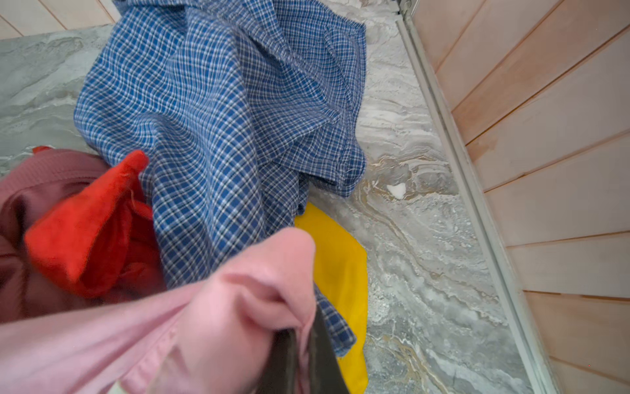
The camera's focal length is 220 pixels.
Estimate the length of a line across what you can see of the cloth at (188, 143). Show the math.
Real size ≈ 22.3 cm
Edges: (89, 143), (357, 143)
Apparent size = 357 - 89 = 268 px
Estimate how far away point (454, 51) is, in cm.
31.3
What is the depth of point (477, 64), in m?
0.28
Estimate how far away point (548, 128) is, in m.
0.22
